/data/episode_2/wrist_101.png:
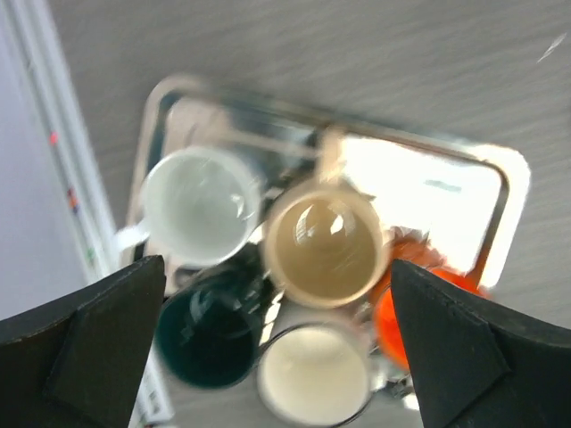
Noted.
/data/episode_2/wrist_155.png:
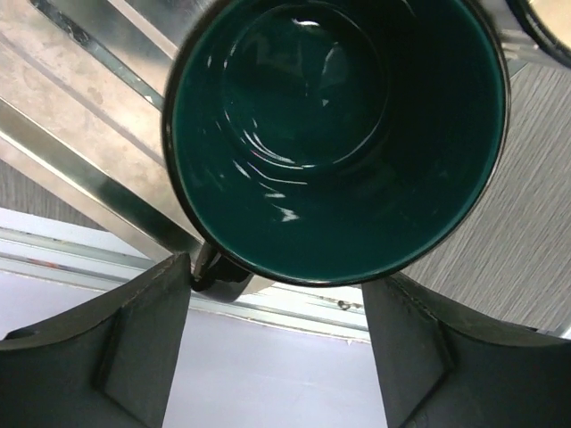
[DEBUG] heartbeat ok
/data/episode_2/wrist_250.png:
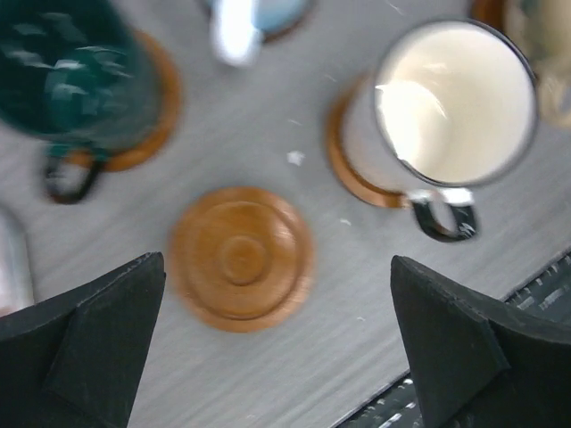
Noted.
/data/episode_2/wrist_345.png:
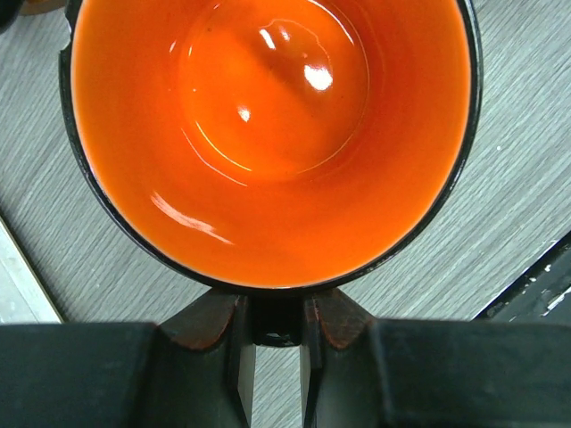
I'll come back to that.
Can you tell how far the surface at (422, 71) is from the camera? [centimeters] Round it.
10 centimeters

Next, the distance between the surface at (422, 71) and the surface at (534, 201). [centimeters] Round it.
13 centimeters

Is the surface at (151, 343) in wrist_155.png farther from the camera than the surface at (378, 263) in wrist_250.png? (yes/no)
no

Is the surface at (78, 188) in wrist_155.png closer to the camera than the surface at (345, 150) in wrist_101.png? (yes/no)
yes

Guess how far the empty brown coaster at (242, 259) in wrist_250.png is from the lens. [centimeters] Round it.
29 centimeters

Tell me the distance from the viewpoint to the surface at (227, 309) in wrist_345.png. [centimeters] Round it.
9 centimeters

